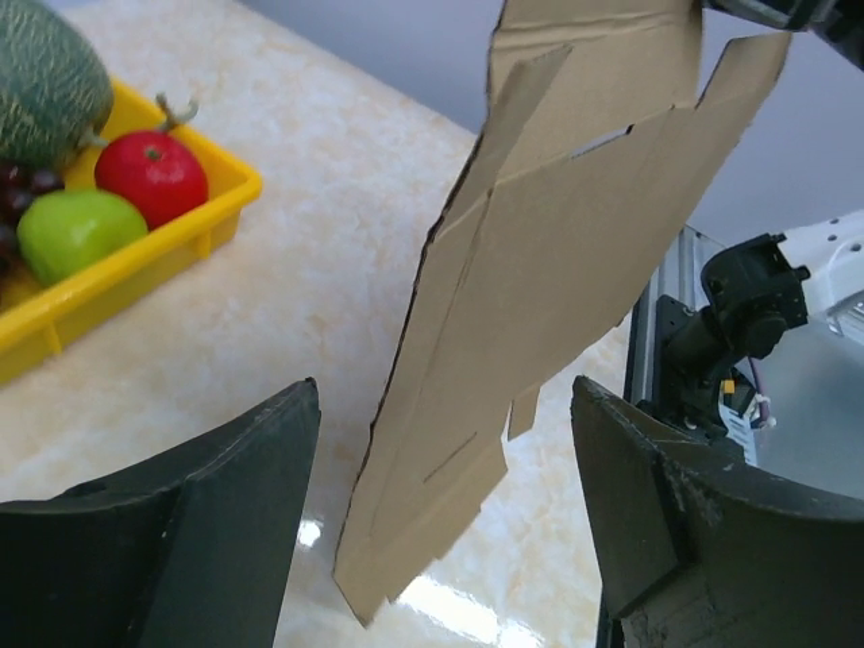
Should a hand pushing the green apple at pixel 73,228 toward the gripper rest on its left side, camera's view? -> Yes
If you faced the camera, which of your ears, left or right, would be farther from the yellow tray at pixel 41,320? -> Left
